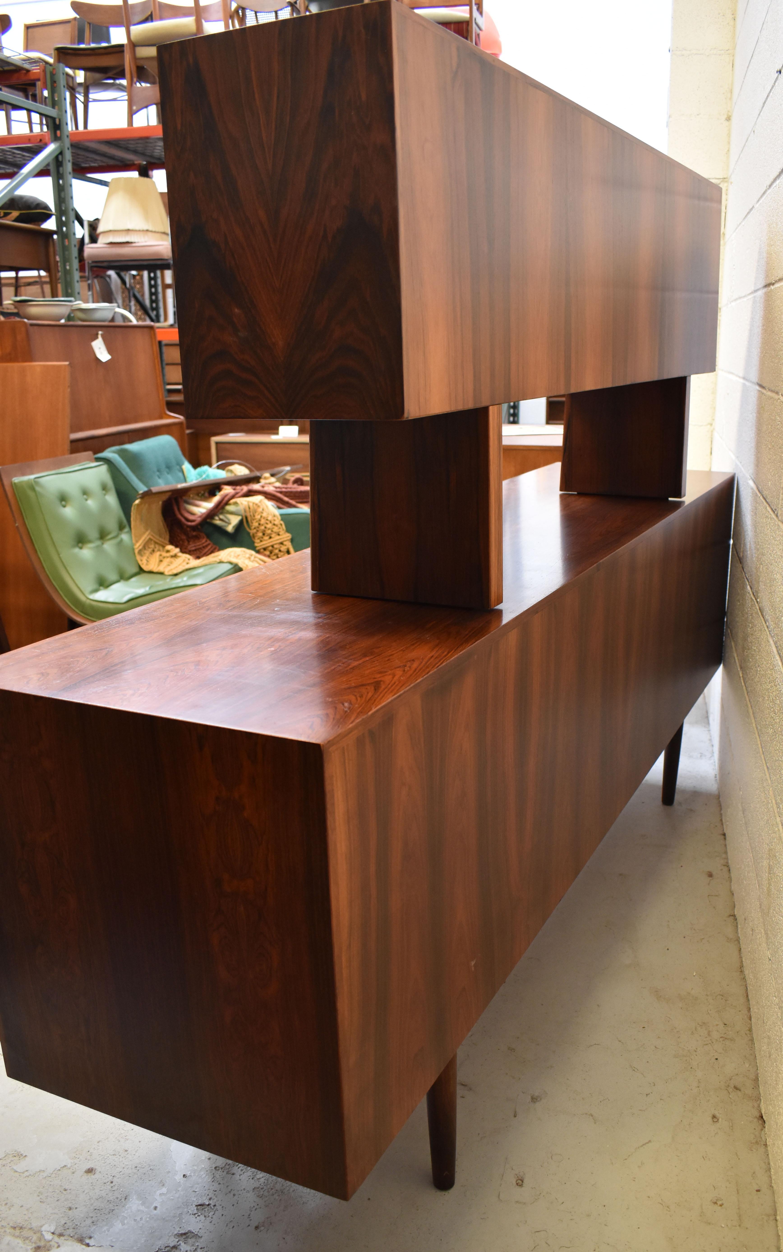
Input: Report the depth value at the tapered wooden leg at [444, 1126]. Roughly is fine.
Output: Around 1.8 m
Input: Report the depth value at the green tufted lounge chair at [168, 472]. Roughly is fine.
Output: Around 4.4 m
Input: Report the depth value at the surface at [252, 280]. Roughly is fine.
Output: Around 1.5 m
